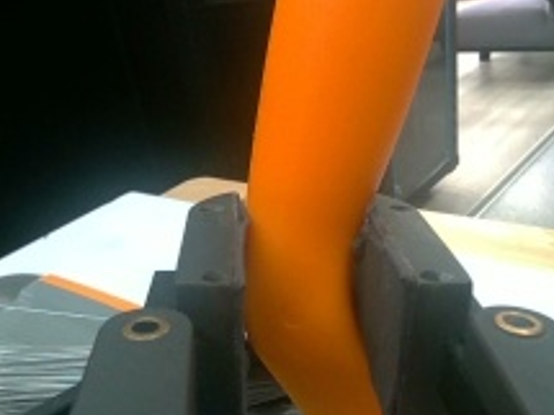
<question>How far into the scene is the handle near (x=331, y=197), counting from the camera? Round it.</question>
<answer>9 cm.</answer>
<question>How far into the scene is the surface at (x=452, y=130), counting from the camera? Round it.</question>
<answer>213 cm.</answer>
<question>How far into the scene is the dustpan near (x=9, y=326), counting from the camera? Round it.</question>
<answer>43 cm.</answer>
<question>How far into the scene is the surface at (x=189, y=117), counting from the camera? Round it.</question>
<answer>148 cm.</answer>
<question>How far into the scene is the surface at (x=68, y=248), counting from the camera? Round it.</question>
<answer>56 cm.</answer>
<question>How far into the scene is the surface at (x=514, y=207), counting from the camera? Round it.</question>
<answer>191 cm.</answer>
